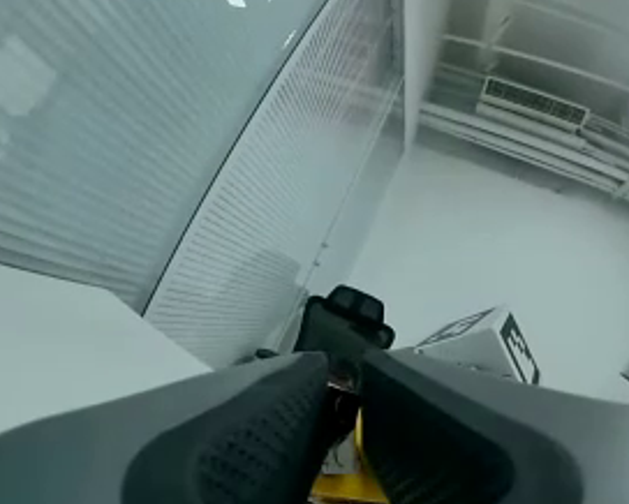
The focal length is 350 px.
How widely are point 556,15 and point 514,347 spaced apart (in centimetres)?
283.1

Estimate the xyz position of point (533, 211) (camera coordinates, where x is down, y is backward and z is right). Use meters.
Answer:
(-0.309, -2.837, 1.999)

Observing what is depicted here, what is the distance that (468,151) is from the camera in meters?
3.040

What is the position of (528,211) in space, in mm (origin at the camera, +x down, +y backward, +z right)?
(-311, -2843, 1951)

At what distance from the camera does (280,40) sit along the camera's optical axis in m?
0.785

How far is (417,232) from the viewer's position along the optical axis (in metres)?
2.943

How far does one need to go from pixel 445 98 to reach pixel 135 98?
3043mm

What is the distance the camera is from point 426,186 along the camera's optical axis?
301.9 cm

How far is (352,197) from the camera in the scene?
1984mm

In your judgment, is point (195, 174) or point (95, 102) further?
point (195, 174)

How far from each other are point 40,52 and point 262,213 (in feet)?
2.567

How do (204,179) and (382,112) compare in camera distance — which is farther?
(382,112)

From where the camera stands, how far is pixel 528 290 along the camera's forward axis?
271.6 centimetres

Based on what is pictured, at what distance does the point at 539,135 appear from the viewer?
7.755 feet

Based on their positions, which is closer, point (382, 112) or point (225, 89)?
point (225, 89)

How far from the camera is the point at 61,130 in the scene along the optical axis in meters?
0.449

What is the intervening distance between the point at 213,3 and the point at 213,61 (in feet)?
0.390

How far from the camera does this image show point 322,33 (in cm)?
91.9

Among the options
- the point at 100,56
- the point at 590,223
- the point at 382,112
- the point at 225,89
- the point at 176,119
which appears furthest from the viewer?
the point at 590,223

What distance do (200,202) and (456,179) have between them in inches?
108.27

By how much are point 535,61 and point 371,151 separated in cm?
182.3

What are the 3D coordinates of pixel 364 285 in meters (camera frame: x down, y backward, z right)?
(0.284, -2.909, 0.407)

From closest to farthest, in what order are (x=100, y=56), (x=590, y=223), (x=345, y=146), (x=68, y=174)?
(x=100, y=56), (x=68, y=174), (x=345, y=146), (x=590, y=223)
